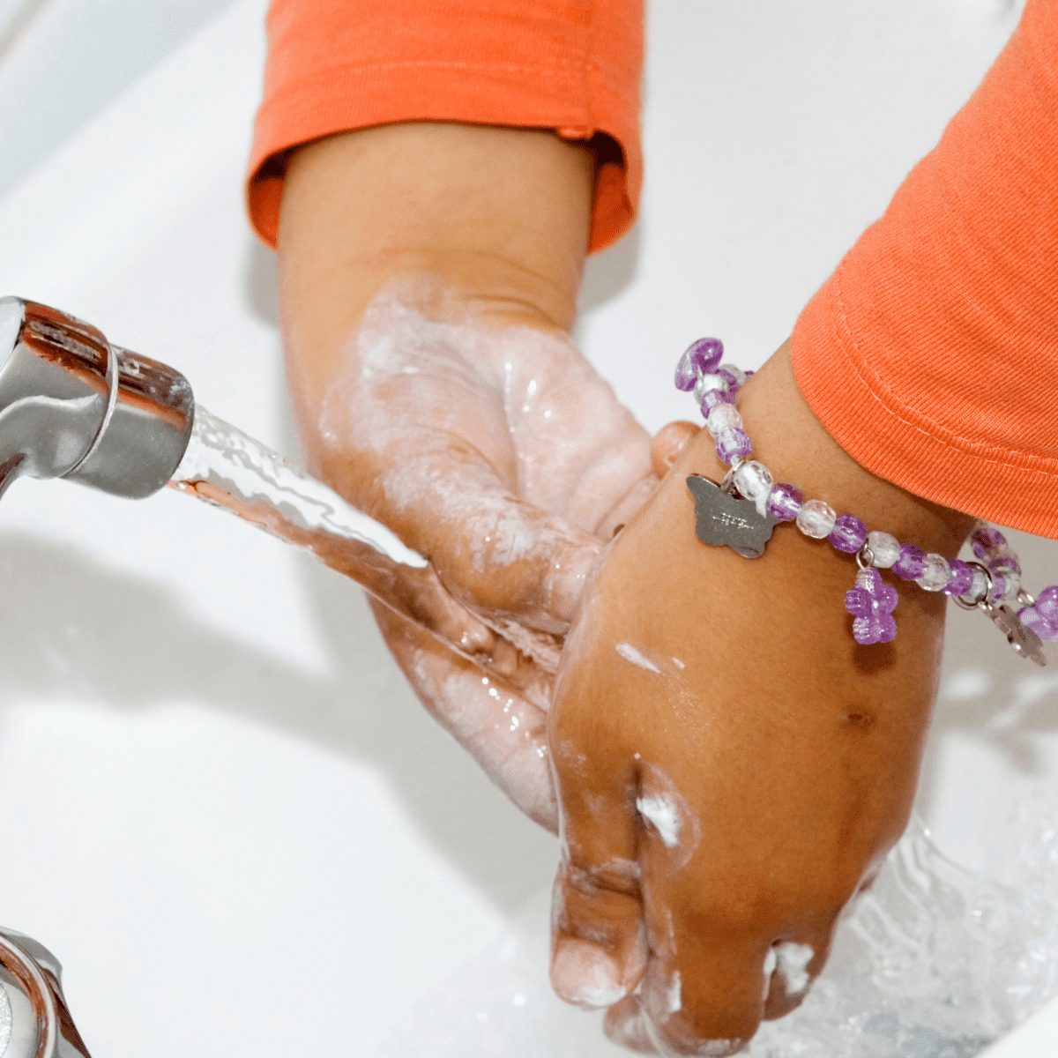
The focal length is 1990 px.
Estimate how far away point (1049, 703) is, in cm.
41.0
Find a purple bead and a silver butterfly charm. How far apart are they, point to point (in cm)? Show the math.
Purple bead: at (872, 608), depth ≈ 29.1 cm
Silver butterfly charm: at (729, 518), depth ≈ 29.7 cm
Offset in the image plane ≈ 2.4 cm
Depth offset = 29.7 - 29.1 = 0.6 cm
Total distance = √(offset in the image plane² + depth offset²) = √(2.4² + 0.6²) = 2.5 cm
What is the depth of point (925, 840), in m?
0.43
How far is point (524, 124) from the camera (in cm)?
37.0
